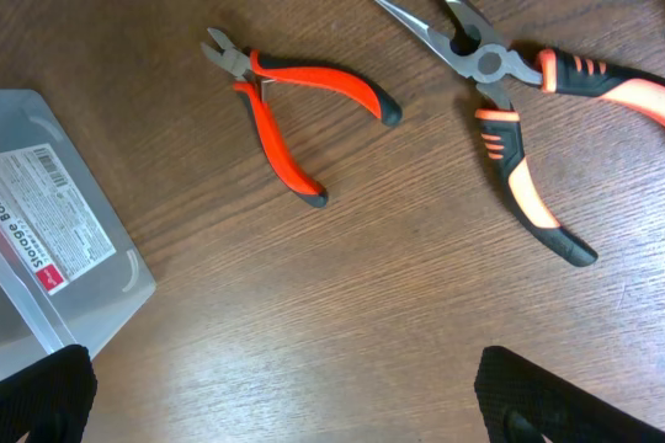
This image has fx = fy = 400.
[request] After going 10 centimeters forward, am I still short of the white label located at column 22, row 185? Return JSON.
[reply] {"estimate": true}
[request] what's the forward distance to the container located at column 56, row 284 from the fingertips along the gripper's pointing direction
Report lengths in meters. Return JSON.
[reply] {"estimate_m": 0.11}
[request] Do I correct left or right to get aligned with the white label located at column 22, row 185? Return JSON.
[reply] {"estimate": "left"}
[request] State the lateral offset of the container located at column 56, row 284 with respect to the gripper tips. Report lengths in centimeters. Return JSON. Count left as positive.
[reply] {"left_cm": 12}
